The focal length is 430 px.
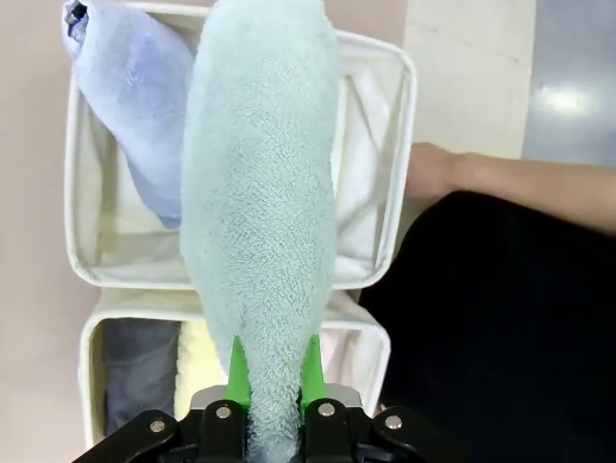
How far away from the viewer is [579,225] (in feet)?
1.33

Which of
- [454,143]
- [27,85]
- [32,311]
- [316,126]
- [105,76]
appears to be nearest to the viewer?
[316,126]

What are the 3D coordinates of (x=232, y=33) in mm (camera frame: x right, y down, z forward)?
(-37, -100, 200)

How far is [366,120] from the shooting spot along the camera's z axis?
1.445 feet

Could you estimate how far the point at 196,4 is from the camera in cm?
39.5

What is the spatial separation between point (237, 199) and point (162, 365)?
311 mm

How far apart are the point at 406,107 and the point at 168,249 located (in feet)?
0.84

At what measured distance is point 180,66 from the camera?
0.984 feet

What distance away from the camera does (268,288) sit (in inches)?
5.42

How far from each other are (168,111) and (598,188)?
416 millimetres

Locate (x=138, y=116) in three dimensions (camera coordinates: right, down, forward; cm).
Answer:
(-12.0, -8.3, 28.4)

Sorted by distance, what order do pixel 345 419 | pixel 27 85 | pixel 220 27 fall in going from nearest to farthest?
1. pixel 345 419
2. pixel 220 27
3. pixel 27 85

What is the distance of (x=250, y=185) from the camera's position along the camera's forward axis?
157 millimetres

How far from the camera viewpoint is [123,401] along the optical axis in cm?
39.4

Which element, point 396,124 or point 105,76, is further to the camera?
point 396,124

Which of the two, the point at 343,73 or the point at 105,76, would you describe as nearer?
the point at 105,76

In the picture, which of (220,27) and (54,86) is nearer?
(220,27)

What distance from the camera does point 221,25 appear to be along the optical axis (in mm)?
207

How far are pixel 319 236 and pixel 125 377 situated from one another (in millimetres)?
331

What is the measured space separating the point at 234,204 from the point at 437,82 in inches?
58.29

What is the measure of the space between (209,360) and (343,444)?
34.2 cm

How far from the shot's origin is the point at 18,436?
446 millimetres

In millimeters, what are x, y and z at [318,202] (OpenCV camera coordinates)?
(4, -11, 159)
